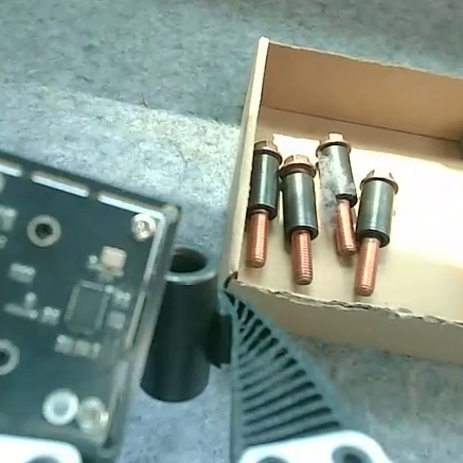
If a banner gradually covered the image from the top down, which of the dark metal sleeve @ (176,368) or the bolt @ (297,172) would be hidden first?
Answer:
the bolt
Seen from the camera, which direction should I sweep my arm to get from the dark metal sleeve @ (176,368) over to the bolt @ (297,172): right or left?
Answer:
right
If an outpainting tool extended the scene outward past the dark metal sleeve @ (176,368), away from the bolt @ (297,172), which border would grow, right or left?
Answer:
left
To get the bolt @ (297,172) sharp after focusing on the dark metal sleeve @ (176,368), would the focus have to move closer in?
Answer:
no
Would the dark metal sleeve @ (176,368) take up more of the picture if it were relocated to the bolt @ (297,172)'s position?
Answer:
no
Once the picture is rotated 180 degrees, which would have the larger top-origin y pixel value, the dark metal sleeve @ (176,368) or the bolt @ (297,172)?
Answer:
the bolt
